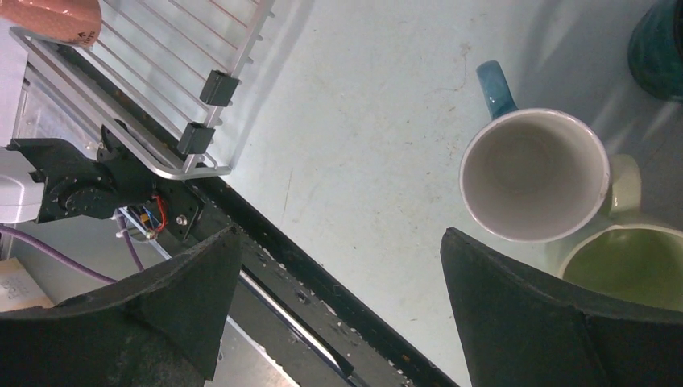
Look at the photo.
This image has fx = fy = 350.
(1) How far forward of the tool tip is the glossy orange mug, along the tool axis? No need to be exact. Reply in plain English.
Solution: Estimated 12 in.
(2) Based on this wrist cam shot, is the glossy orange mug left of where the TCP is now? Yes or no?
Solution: yes
